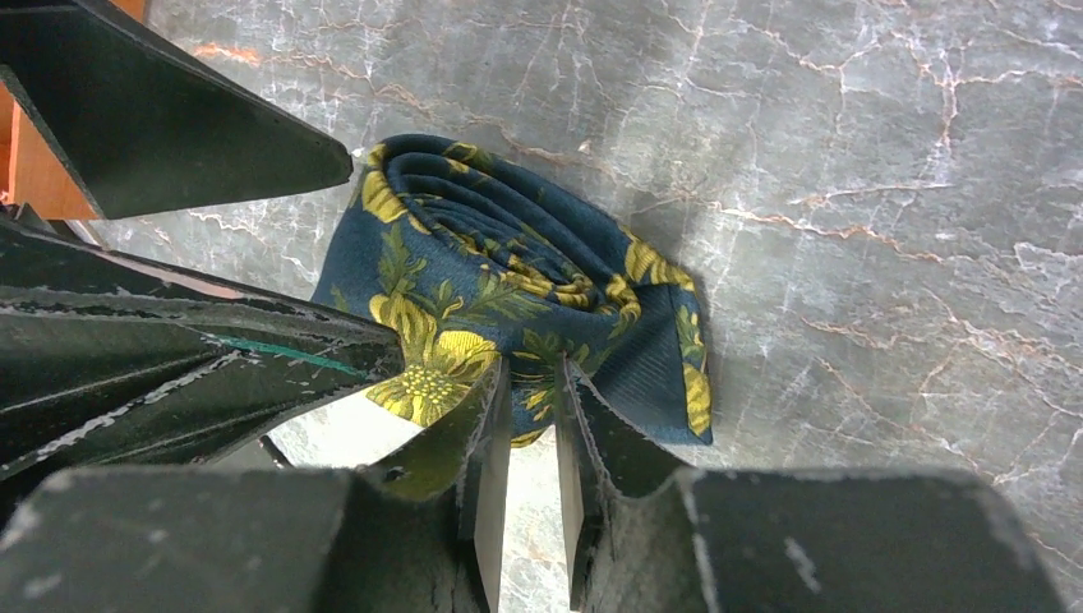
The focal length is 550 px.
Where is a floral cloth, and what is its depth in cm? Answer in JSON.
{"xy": [479, 261], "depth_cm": 14.0}
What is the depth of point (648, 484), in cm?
7.1
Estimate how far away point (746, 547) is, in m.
0.03
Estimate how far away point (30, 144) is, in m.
0.29
